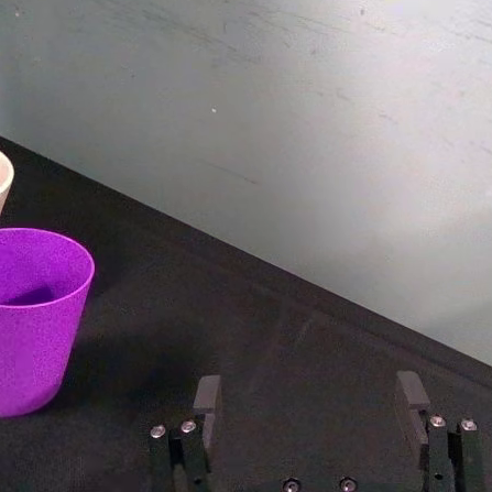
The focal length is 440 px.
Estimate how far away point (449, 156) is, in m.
0.63
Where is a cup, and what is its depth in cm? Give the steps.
Location: (17, 283)
Endpoints: (6, 229), (48, 402)
Size in the image = √((48 − 6)² + (402 − 229)²) = 178 px
Physical size ≈ 9.8 cm
Depth = focal length × physical size / size in the image = 440 × 9.8 / 178 = 24.2 cm
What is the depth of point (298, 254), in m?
0.76
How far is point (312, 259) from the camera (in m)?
0.75
